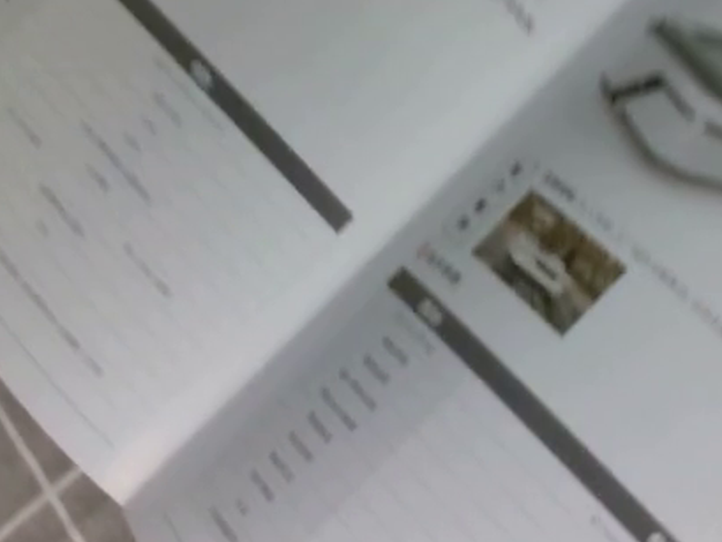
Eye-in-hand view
Determine whether the page @ 115,53 is positioned at a distance of less than 900 millimeters from the camera. Answer: Yes.
What's the depth to pixel 115,292? Answer in a sentence. Answer: Its depth is about 344 millimeters.
Tell me how far into the scene pixel 16,350 sits, measured from the camera. Tell me briefly. Answer: Somewhere near 354 millimeters.
Please give distance of pixel 115,292 from the page @ 115,53. Tell me briefly. Answer: About 80 millimeters, straight-line.
